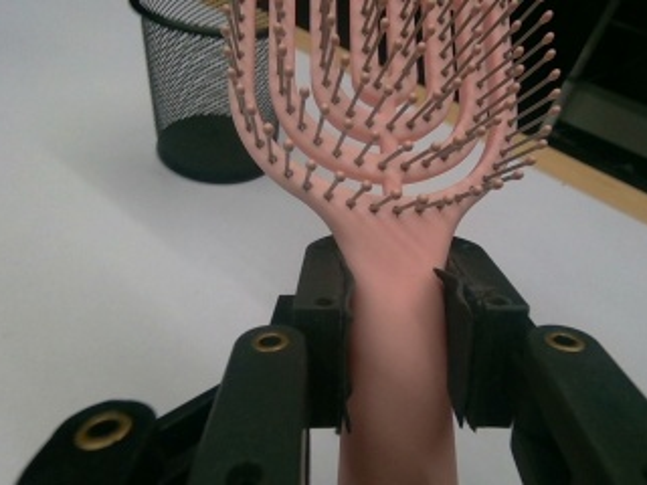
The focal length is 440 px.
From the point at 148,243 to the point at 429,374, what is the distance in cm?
20.1

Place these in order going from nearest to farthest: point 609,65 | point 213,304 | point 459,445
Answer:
point 459,445
point 213,304
point 609,65

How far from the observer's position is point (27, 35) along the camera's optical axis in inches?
15.96

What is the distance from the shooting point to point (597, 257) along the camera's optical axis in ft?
0.953

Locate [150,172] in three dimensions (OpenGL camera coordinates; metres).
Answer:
(-0.111, 0.045, -0.292)

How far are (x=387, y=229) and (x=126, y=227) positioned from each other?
0.678 feet

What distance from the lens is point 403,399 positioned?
3.29 inches

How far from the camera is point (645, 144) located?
140.6cm

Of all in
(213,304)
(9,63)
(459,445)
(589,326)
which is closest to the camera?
(459,445)

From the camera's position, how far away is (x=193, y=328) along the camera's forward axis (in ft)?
0.692

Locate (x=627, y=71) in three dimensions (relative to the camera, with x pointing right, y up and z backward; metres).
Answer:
(0.992, 0.558, -1.359)

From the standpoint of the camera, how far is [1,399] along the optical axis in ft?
0.585

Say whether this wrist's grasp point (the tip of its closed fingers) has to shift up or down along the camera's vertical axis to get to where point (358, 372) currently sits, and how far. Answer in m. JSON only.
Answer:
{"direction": "down", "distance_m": 0.019}

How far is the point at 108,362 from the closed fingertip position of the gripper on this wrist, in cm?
14.4

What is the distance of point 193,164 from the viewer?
0.286 meters

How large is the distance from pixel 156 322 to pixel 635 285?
0.291m

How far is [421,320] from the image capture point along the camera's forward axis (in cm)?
8.5

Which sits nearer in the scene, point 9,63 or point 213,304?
point 213,304

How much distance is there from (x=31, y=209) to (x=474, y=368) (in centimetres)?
26.3

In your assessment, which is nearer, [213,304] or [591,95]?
[213,304]

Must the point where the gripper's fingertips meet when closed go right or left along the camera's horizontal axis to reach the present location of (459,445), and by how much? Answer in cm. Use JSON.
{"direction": "right", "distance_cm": 4.2}

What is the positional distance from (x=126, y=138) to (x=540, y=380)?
31.8 cm

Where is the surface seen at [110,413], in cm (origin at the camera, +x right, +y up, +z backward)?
(-2.8, -2.2, -5.9)

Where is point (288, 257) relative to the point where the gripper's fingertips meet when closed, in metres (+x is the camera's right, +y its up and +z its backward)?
(-0.036, -0.002, -0.142)

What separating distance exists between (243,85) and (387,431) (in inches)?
2.87

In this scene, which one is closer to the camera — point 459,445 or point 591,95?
point 459,445

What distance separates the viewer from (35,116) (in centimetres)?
31.9
